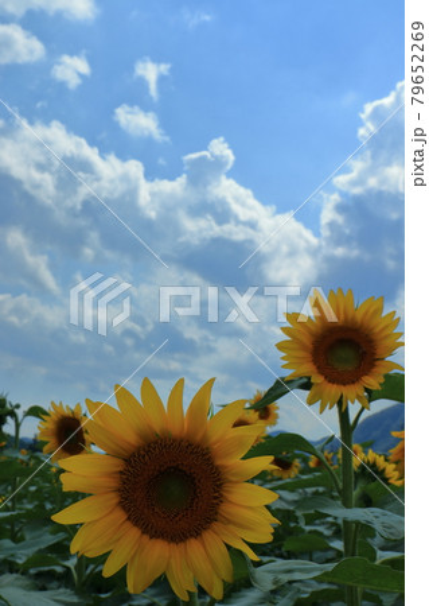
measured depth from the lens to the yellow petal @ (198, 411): 75.9 cm
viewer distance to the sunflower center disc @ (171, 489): 77.5 cm
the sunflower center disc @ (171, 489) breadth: 8.6 cm
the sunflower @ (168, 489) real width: 19.0 cm
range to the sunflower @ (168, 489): 77.4 cm
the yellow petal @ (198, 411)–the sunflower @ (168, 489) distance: 7.3 cm
